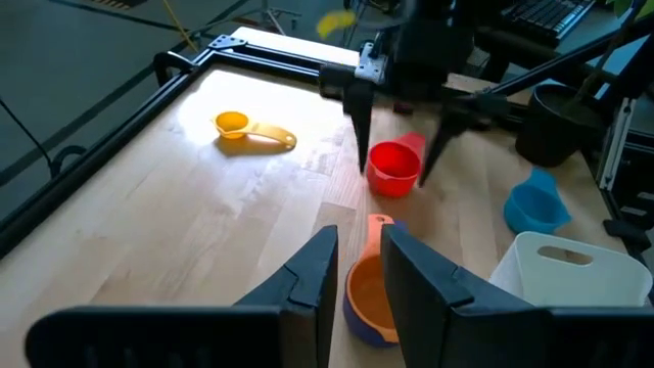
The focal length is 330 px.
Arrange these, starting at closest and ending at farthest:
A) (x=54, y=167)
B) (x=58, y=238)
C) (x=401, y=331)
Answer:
1. (x=401, y=331)
2. (x=58, y=238)
3. (x=54, y=167)

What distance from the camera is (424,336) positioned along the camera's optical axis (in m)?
0.070

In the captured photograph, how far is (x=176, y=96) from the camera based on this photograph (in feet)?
1.875

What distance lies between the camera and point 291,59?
687 mm

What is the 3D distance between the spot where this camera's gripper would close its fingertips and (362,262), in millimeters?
218

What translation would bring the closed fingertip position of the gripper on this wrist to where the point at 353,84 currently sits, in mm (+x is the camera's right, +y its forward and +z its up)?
(12, 201, 116)

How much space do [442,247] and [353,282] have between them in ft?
0.519

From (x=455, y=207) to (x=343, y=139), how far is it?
204 millimetres

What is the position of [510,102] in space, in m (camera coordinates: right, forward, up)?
(0.358, 0.651, 0.167)

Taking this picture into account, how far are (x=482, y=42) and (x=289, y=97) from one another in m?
0.531

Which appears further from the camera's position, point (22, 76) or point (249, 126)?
point (22, 76)

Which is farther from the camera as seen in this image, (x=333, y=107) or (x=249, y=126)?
(x=333, y=107)

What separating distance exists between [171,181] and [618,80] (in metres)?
0.707

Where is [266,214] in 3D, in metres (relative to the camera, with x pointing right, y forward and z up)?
(-0.082, 0.425, -0.035)

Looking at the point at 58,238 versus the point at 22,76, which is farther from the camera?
the point at 22,76

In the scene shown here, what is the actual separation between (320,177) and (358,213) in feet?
0.265

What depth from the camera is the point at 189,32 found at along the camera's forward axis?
2637 millimetres

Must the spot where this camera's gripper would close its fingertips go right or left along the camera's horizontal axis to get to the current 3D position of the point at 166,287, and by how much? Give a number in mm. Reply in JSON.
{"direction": "left", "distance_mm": 181}

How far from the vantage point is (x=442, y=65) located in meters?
0.273

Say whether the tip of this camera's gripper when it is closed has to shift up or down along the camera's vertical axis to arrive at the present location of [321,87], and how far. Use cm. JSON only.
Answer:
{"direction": "up", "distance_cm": 11.6}

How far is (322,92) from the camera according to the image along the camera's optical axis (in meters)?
0.335

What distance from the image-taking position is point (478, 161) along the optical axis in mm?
549

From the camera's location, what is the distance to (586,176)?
557 mm

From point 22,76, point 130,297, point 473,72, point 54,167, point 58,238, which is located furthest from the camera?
point 22,76

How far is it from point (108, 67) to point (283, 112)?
2266 millimetres

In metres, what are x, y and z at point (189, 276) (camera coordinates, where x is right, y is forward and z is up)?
(-0.151, 0.356, -0.096)

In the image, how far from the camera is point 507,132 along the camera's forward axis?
617mm
